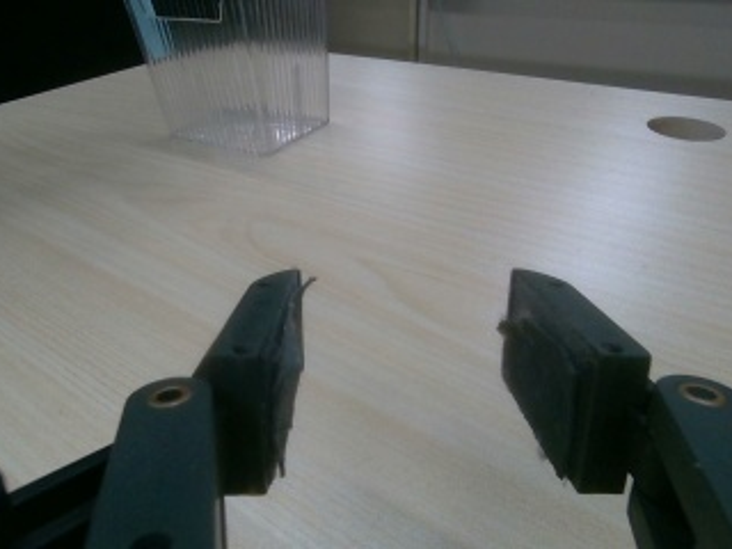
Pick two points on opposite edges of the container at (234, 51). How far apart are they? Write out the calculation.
True span ≈ 12.3 cm
Opposite edges: (152, 76), (328, 76)
Apparent span = 328 - 152 = 176 px
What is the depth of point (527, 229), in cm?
25.4
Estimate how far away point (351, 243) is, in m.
0.252
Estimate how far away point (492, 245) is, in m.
0.244
